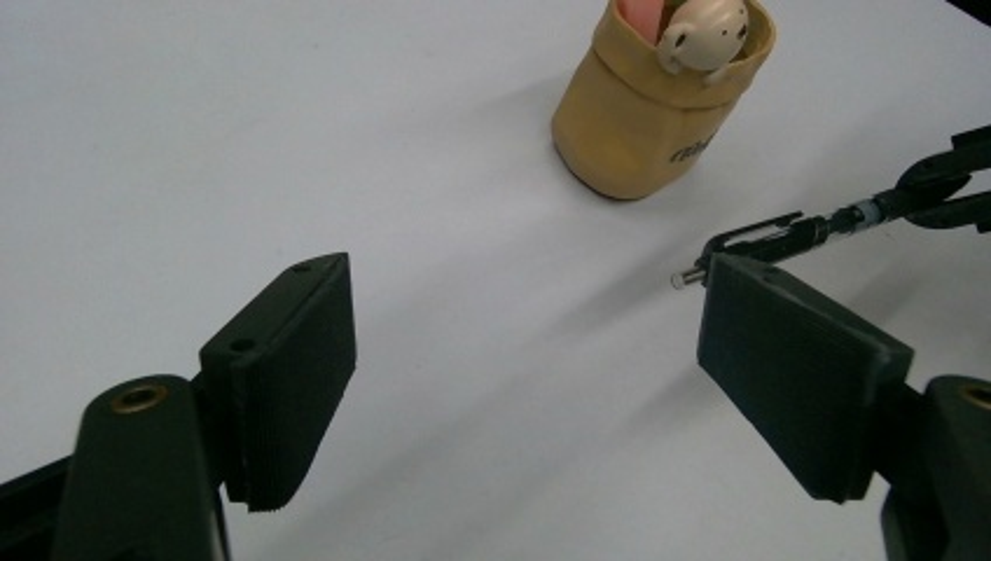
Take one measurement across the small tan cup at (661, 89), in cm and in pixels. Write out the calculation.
True size ≈ 6.7 cm
Edges: (587, 52), (722, 120)
Apparent size = sqrt((722 - 587)^2 + (120 - 52)^2) = 151 px
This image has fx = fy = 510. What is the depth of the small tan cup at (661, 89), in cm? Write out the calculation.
Distance from the camera = focal length * true size / apparent size = 510 * 6.7 / 151 = 22.6 cm
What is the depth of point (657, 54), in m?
0.193
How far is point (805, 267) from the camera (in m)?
0.253
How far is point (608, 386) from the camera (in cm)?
20.6
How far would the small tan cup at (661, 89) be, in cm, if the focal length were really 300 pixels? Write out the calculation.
Distance from the camera = focal length * true size / apparent size = 300 * 6.7 / 151 = 13.3 cm
